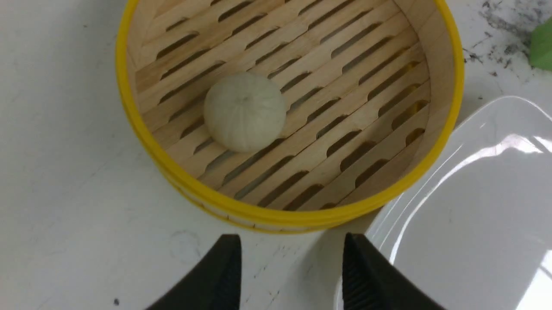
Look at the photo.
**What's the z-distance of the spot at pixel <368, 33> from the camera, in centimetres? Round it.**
30

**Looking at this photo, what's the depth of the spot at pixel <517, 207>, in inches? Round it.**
12

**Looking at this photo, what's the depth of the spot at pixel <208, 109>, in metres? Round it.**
0.25

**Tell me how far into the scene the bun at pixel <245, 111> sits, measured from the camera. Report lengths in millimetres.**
237

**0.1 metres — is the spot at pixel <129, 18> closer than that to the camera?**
no

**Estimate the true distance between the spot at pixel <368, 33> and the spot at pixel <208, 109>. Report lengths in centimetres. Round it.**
14

